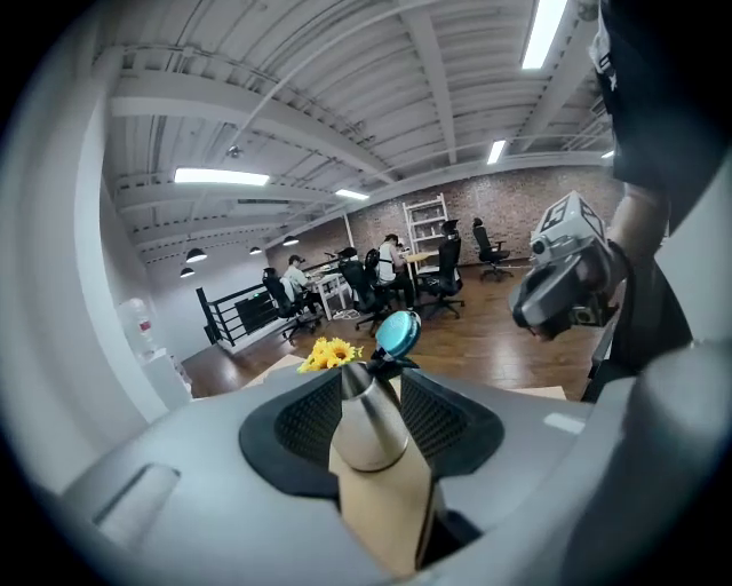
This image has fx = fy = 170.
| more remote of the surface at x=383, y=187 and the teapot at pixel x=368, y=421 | surface at x=383, y=187 |
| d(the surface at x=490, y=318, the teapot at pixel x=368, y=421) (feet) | 7 |
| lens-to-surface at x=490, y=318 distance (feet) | 6 |
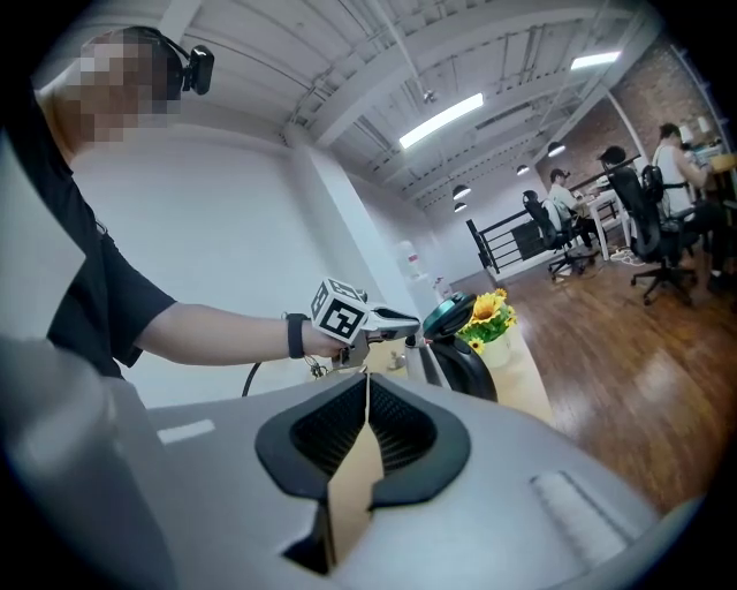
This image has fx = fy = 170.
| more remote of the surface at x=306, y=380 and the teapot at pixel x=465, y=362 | surface at x=306, y=380 |
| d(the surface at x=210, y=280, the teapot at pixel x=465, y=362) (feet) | 3 |
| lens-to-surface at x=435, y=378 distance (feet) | 1 |
